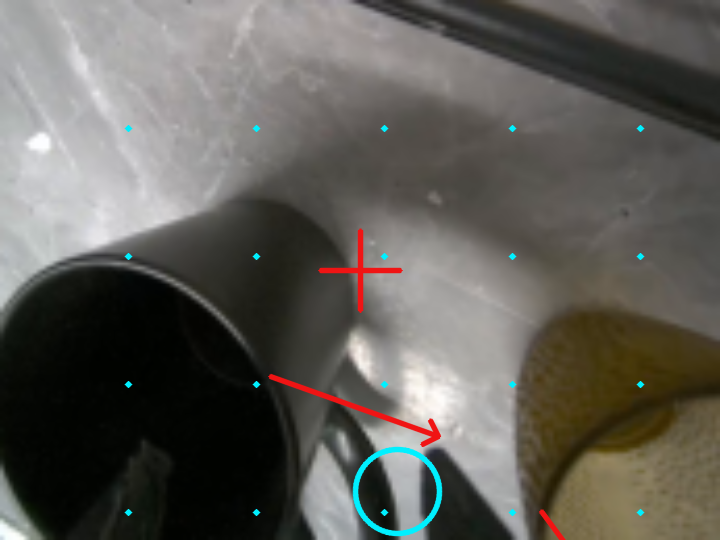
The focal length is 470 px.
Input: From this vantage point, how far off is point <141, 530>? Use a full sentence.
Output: Point <141, 530> is at a depth of 3.3 inches.
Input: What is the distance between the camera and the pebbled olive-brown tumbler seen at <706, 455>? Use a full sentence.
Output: In camera coordinates, the pebbled olive-brown tumbler seen at <706, 455> has a depth of 6.7 inches.
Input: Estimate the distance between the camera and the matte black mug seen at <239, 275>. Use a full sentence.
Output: The depth of the matte black mug seen at <239, 275> is 4.4 inches.
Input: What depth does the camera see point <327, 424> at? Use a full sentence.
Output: The distance between the lens and point <327, 424> is 7.0 inches.
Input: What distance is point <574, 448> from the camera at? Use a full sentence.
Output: The depth of point <574, 448> is 4.4 inches.
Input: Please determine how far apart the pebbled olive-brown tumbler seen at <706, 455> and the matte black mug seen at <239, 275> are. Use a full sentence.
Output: The distance from the pebbled olive-brown tumbler seen at <706, 455> to the matte black mug seen at <239, 275> is 6.1 inches.
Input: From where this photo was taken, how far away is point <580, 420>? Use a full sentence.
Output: The distance between the lens and point <580, 420> is 4.6 inches.
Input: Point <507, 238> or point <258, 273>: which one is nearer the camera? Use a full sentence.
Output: Point <507, 238> and point <258, 273> differ in depth, and the closer of them is point <258, 273>.
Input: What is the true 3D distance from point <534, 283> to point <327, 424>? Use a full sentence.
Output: The distance separating point <534, 283> and point <327, 424> is roughly 3.5 inches.
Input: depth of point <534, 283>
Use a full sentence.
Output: The distance from the camera to point <534, 283> is 7.1 inches.
